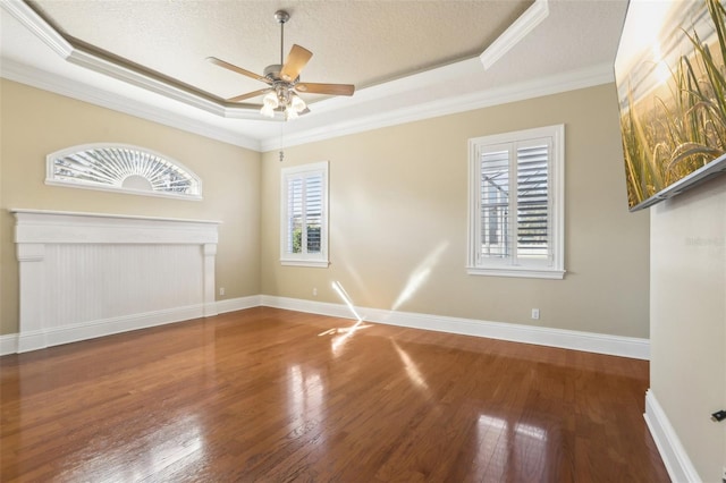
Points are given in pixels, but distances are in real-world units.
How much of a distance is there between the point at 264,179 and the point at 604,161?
5.26 metres

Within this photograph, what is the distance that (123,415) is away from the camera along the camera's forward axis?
2.34 m

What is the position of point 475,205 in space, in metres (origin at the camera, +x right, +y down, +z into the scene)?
(1.43, -0.45, 4.29)

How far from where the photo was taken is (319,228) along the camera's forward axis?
5.73m

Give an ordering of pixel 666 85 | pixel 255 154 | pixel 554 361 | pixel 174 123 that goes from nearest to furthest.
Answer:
pixel 666 85 → pixel 554 361 → pixel 174 123 → pixel 255 154

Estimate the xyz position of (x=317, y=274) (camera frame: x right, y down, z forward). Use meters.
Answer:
(-0.78, 0.57, 5.73)

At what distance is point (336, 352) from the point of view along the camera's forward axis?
3701 millimetres

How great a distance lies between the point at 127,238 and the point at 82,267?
0.59 m

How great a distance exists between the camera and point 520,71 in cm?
370

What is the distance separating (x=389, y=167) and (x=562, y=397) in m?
3.50

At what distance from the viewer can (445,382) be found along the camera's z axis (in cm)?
288

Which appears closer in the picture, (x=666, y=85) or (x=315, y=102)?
(x=666, y=85)

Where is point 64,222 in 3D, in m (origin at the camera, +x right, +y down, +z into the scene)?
(-3.47, -0.22, 3.94)

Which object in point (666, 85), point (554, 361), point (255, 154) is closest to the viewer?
point (666, 85)

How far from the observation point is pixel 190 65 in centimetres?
388

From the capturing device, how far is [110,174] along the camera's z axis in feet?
14.6

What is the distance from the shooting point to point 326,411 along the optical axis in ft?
7.84

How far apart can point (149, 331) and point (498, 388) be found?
435 centimetres

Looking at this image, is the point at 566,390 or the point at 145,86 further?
the point at 145,86

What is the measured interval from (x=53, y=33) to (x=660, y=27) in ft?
14.9

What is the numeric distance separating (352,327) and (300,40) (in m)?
3.56

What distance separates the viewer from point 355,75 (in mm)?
4074

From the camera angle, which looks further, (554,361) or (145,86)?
(145,86)
